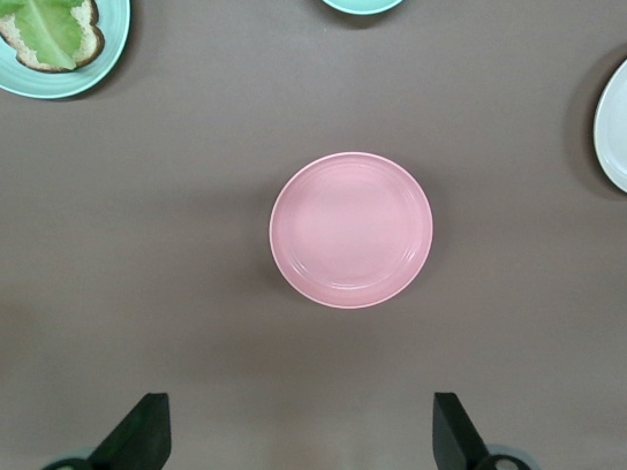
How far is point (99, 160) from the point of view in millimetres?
537

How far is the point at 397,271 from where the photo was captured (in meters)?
0.571

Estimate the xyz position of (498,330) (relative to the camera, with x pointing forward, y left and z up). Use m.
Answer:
(0.611, -0.258, -0.132)

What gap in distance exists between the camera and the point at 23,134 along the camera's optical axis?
1.728ft

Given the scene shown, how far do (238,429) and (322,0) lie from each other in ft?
1.897

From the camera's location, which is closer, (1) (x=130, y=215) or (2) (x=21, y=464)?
(1) (x=130, y=215)

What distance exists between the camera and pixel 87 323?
23.59 inches

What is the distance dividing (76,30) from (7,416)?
0.530 metres

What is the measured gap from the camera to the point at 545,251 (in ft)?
1.898

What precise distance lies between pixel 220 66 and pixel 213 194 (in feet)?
0.487

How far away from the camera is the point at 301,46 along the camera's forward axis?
0.502 meters

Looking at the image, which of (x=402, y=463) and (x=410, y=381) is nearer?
(x=410, y=381)

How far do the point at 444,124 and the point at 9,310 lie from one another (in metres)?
0.602

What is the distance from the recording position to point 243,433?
0.655 meters

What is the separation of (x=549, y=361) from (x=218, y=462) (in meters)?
0.509

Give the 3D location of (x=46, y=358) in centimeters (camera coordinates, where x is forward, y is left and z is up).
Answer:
(61.4, 36.1, -16.8)

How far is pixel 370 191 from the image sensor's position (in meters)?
0.548

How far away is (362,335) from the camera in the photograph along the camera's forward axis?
611 mm

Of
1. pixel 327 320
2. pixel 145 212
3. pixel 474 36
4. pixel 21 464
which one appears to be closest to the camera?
pixel 474 36

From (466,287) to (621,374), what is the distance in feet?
0.946

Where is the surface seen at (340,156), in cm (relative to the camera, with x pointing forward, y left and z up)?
(51.6, -3.2, 9.1)

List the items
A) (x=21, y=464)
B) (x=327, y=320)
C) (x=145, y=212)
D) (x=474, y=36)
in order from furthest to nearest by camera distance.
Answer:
(x=21, y=464) → (x=327, y=320) → (x=145, y=212) → (x=474, y=36)
